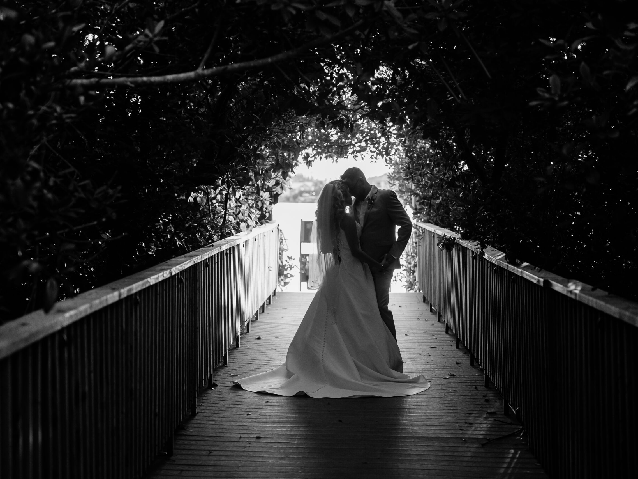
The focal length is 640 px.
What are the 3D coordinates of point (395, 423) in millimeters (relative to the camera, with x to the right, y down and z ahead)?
(573, 1370, 4808)

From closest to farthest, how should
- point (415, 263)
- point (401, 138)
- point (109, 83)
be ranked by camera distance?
point (109, 83), point (401, 138), point (415, 263)

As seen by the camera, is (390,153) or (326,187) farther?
(390,153)

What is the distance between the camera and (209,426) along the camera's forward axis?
15.5ft

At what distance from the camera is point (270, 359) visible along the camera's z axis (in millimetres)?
7037

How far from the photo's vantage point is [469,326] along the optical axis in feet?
22.1

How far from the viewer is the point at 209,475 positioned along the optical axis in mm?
3801

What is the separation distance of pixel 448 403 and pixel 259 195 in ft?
17.3

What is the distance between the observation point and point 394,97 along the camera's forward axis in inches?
189

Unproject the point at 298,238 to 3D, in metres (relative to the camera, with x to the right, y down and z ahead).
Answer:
(-0.71, -0.02, 22.16)

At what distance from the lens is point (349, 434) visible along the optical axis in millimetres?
4577

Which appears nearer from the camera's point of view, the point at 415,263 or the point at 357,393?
the point at 357,393

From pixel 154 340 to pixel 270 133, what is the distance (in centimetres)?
412

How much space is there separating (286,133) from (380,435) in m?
4.48

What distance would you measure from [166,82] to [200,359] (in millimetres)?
2922

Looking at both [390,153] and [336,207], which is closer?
[336,207]

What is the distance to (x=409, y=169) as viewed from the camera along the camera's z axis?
36.2 feet

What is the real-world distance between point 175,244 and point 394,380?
239cm

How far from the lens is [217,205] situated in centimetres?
830

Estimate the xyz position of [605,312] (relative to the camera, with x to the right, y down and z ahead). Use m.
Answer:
(1.15, 0.29, 2.60)

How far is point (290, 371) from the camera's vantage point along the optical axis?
609 centimetres

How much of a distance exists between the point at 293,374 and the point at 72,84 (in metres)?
4.12

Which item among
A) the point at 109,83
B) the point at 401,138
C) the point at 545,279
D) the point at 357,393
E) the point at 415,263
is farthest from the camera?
the point at 415,263
